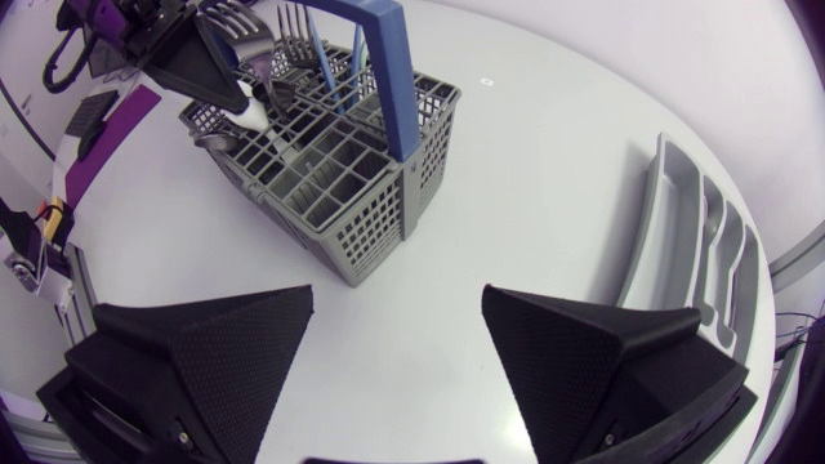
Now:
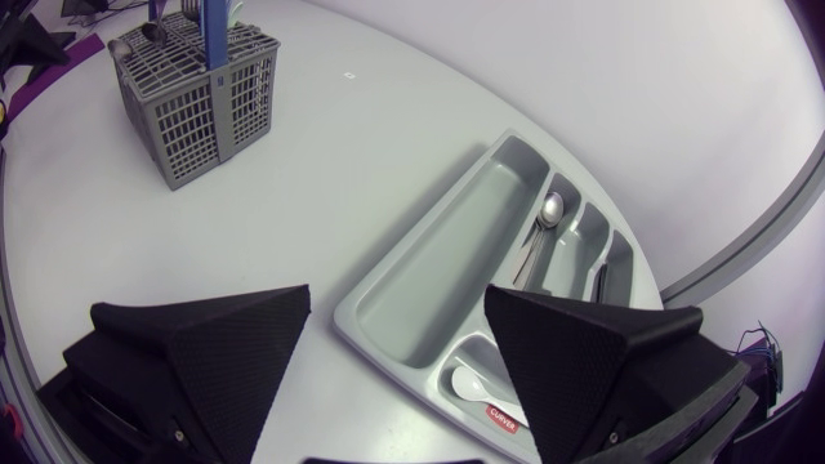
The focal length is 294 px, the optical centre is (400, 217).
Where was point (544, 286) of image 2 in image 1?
[705, 296]
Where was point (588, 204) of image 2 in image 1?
[727, 202]
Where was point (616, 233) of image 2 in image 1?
[746, 228]
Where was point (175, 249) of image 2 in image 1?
[388, 357]
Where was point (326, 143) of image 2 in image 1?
[508, 184]
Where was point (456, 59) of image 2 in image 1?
[568, 35]
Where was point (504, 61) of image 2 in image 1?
[618, 34]
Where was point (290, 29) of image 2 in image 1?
hidden
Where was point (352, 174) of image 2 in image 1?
[547, 219]
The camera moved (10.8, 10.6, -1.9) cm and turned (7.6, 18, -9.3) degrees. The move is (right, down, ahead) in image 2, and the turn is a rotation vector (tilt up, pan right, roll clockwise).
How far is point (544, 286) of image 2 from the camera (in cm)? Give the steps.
In image 1: (705, 296)
Lens distortion: too large to triangulate
Depth by eye ≈ 29.0 cm
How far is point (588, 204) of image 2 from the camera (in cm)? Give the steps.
In image 1: (727, 202)
Lens distortion: too large to triangulate
Depth by eye ≈ 36.4 cm
